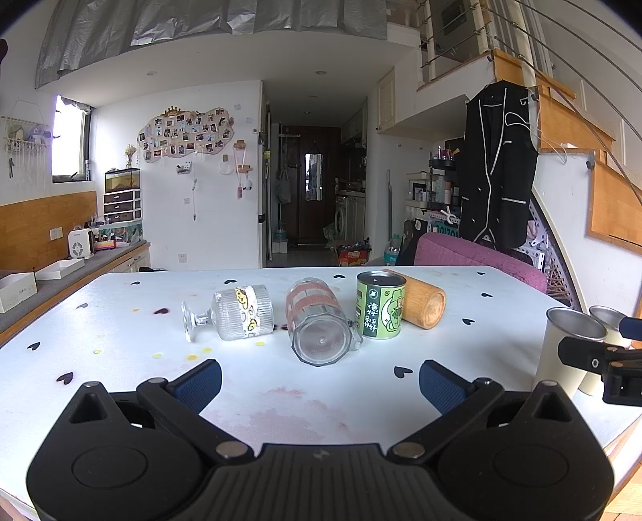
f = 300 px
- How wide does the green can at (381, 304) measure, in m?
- 0.066 m.
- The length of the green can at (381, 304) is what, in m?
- 0.102 m.
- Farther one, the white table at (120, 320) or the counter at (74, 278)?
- The counter.
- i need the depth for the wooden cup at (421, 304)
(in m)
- 0.419 m.
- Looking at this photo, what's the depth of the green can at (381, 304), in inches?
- 15.8 in.
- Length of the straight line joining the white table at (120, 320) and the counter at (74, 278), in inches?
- 55.0 in.
